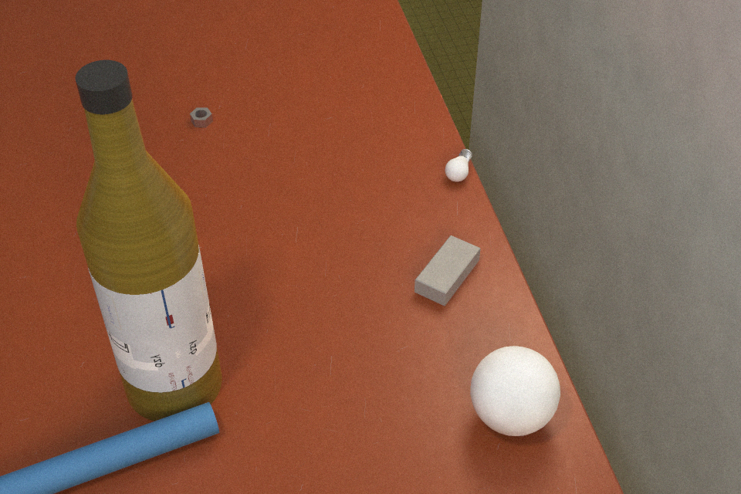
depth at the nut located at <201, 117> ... 1025 mm.
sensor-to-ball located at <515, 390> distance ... 734 mm.
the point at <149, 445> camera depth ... 749 mm.
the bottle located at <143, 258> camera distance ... 655 mm.
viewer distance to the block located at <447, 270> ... 872 mm.
